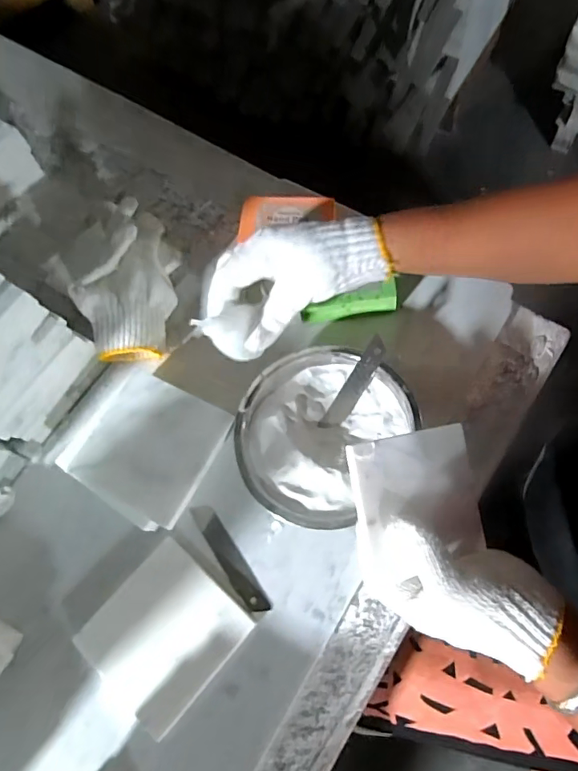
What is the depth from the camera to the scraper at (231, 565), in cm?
40.1
